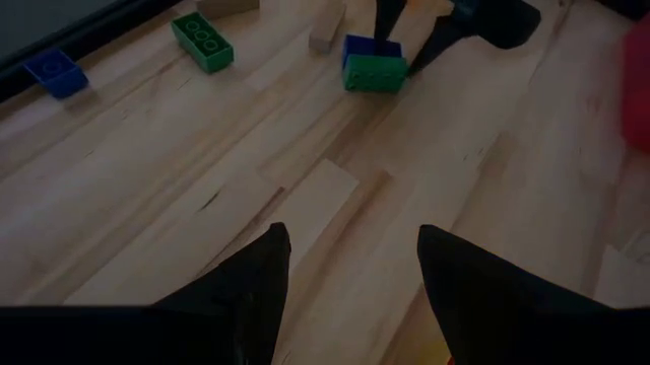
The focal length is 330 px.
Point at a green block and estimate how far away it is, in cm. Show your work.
Position in the image: (210, 51)
Endpoints: (190, 53), (214, 29)
Size in the image = √((214 - 190)² + (53 - 29)²) = 34 px
Physical size ≈ 3.6 cm
Depth = focal length · physical size / size in the image = 330 · 3.6 / 34 = 34.9 cm
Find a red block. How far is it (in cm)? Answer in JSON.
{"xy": [635, 110], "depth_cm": 39.4}
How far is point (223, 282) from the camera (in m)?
0.066
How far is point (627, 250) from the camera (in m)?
0.324
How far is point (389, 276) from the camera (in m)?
0.275
